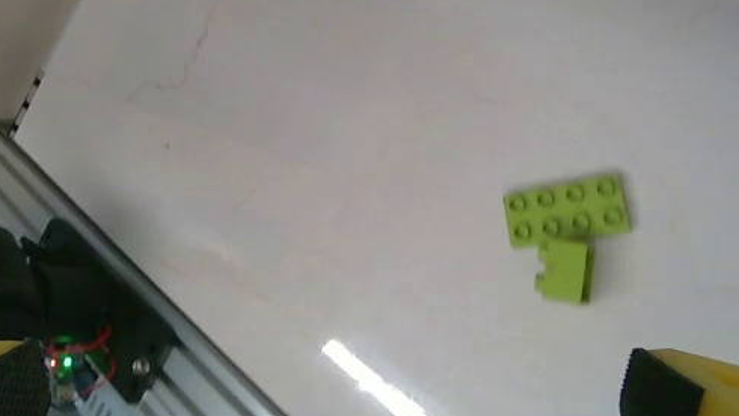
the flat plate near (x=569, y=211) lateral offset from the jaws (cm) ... right 13.2
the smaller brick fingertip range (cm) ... 24.4
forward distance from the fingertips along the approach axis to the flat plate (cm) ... 21.3
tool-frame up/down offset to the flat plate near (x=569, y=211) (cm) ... down 10.0
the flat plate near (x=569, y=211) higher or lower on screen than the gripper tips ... higher
